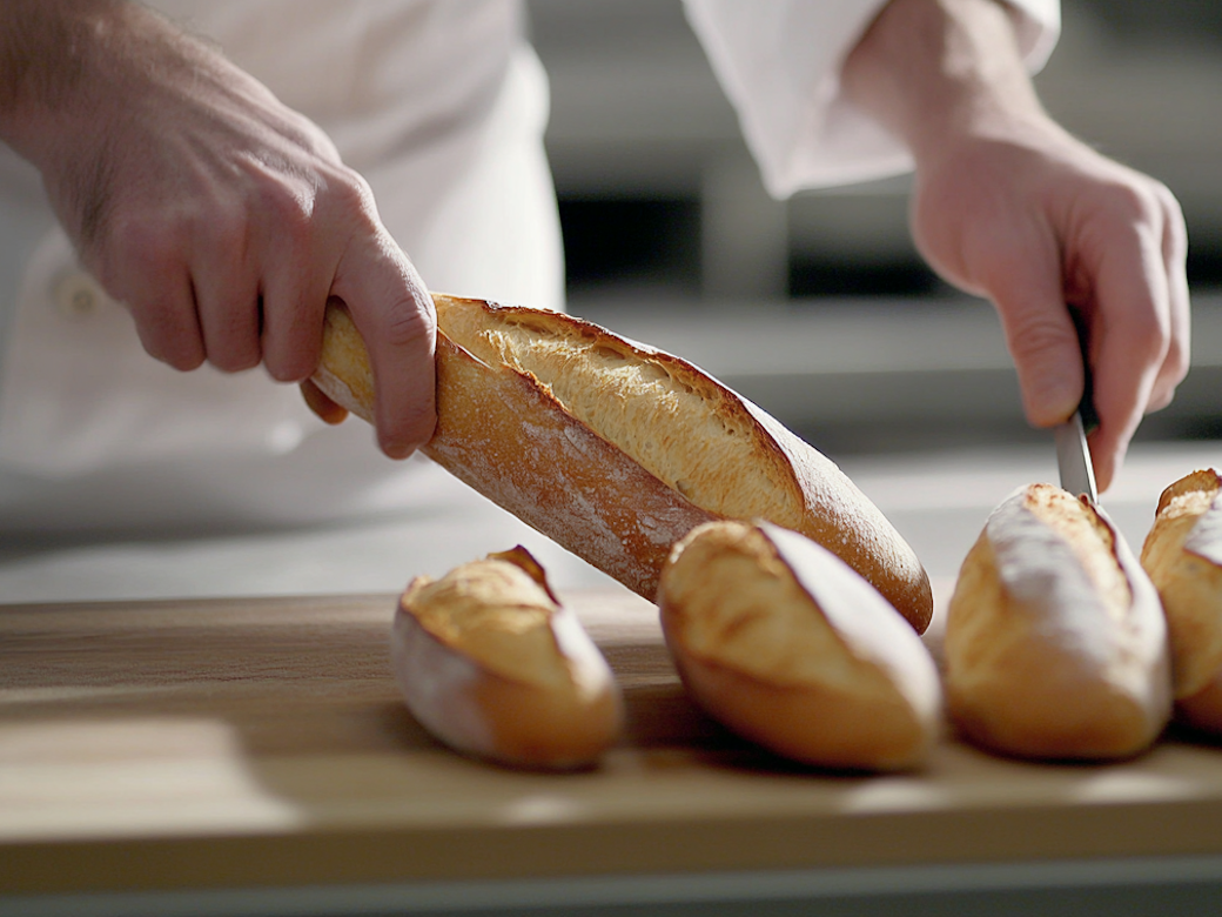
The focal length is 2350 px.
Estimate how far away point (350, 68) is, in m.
1.16
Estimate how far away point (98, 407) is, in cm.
111.1
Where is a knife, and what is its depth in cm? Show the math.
Pixel: (1076, 433)
Endpoints: (1076, 494), (1080, 315)
Size in the image = √((1080 - 1076)² + (494 - 315)²) = 179 px
Real size ≈ 7.5 cm
Distance = focal length × real size / size in the image = 2350 × 7.5 / 179 = 98.5 cm
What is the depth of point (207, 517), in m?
1.19
